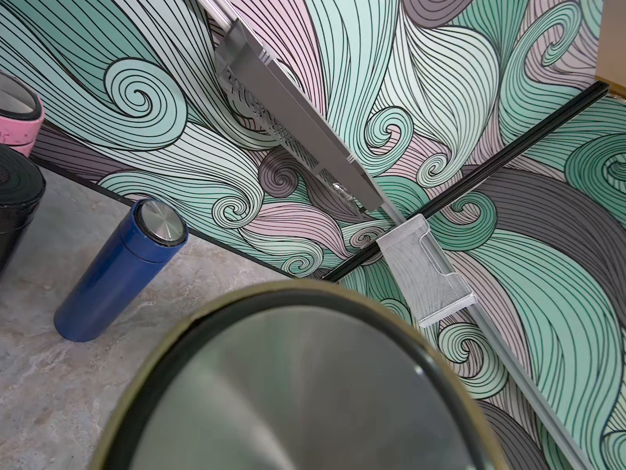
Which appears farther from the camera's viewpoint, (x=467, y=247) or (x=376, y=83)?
(x=467, y=247)

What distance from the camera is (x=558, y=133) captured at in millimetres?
756

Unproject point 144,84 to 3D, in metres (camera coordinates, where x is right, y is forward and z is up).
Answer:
(-0.296, 0.443, 0.246)

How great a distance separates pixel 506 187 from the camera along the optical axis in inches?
30.98

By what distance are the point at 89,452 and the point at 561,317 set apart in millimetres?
897

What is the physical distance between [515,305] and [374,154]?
0.494 m

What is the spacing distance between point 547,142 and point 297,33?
735mm

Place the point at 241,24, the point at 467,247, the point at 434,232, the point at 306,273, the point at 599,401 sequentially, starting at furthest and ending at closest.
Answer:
the point at 306,273, the point at 434,232, the point at 467,247, the point at 599,401, the point at 241,24

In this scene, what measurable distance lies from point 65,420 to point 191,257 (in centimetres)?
34.5

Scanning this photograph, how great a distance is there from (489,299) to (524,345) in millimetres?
116

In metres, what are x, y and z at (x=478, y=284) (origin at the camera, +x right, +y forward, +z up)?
(0.445, 0.746, -0.127)

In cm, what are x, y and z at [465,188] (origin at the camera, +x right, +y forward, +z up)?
(46.1, 84.3, 13.2)

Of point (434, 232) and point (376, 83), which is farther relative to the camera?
point (434, 232)

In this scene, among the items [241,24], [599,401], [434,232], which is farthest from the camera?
[434,232]

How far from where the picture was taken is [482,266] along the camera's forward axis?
0.755 m

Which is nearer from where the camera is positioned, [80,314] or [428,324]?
[80,314]

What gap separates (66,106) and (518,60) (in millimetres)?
916

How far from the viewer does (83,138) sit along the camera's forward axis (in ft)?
1.525

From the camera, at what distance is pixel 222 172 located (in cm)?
60.5

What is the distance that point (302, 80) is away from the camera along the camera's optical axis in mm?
516

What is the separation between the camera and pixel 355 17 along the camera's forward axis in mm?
472

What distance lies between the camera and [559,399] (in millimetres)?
590

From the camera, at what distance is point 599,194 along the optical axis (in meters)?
0.666
